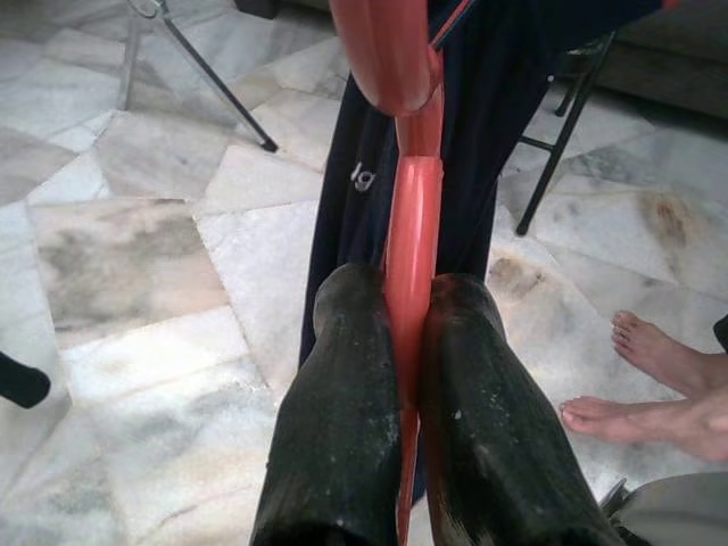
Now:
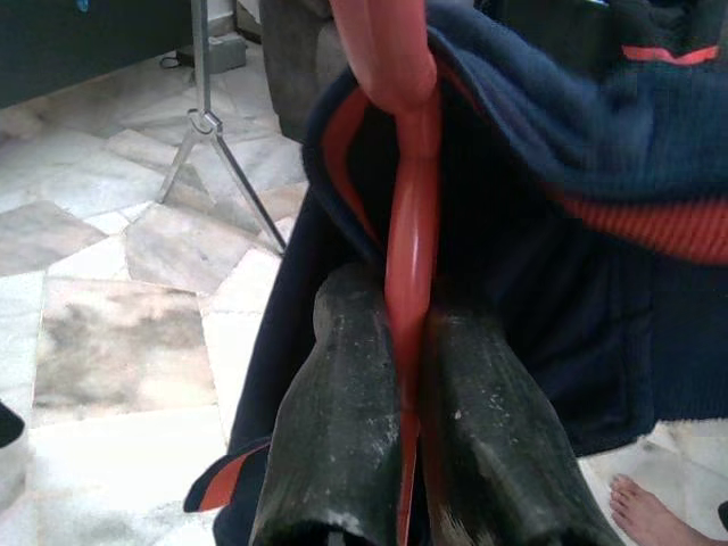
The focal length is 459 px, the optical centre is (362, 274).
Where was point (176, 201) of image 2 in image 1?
[140, 105]
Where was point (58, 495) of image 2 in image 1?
[103, 402]
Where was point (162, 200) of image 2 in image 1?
[124, 107]
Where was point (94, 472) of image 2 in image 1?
[130, 380]
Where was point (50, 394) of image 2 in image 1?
[68, 318]
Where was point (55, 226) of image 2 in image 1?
[19, 152]
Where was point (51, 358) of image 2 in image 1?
[59, 286]
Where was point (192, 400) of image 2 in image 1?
[205, 304]
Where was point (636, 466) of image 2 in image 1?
[636, 302]
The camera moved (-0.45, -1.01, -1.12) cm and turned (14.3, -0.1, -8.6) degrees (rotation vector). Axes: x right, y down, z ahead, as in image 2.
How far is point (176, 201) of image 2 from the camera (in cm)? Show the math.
Same point in image 1: (140, 105)
Lens distortion: small
Corrected for the turn = (140, 105) rotated by (-14.3, 0.1, 8.6) degrees = (173, 198)
Shift in x = 173 − 176 = -3 px, too small to triangulate
Depth ≈ 116.9 cm
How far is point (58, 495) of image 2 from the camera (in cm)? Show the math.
Same point in image 1: (103, 402)
Lens distortion: small
Corrected for the turn = (103, 402) rotated by (-14.3, 0.1, 8.6) degrees = (52, 490)
Shift in x = 52 − 58 = -6 px, too small to triangulate
Depth ≈ 68.2 cm
